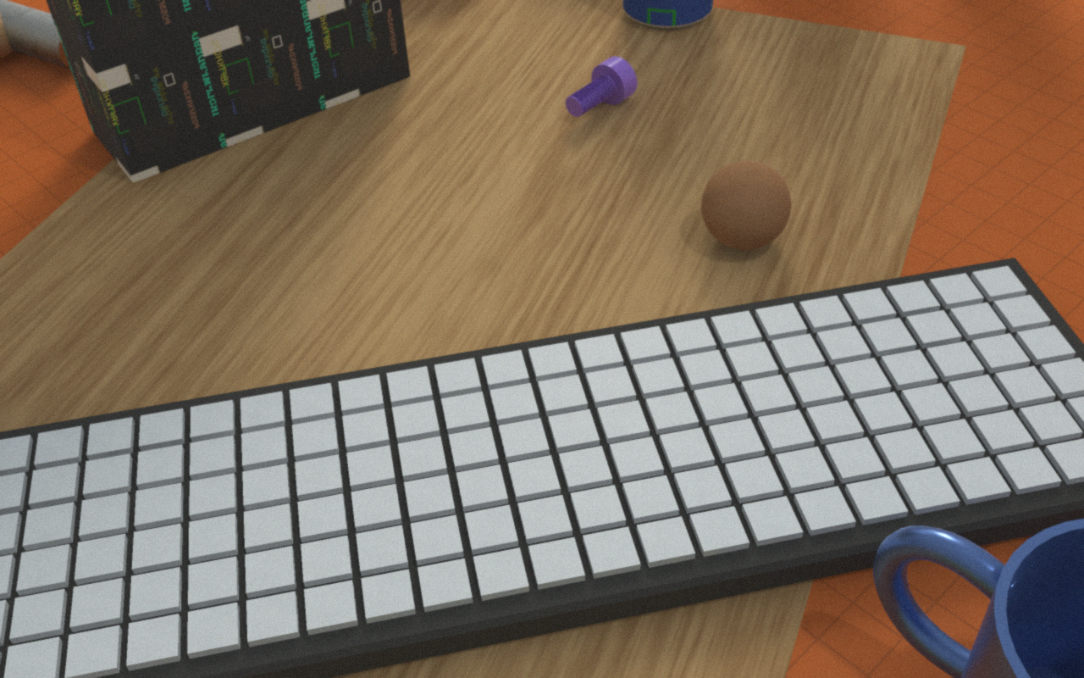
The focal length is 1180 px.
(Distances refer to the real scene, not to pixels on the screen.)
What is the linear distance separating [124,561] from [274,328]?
0.451 ft

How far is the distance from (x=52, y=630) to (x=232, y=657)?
61 mm

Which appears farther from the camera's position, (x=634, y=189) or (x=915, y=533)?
(x=634, y=189)

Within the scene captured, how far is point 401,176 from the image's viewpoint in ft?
1.937

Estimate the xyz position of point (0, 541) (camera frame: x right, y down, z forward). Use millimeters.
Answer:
(-189, 71, 411)

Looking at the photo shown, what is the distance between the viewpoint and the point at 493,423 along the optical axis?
1.467ft

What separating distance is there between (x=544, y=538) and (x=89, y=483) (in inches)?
6.62

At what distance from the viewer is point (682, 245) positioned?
54.2 centimetres

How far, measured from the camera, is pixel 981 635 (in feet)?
1.047

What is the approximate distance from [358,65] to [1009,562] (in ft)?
1.443

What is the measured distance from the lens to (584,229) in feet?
1.817

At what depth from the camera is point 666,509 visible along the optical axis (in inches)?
16.15

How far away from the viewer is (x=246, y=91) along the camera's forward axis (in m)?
0.604

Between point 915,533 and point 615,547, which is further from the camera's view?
point 615,547

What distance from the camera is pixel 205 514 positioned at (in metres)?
0.418

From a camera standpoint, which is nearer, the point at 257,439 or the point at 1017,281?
the point at 257,439

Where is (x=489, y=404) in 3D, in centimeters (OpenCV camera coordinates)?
(-2.0, 2.5, 45.4)
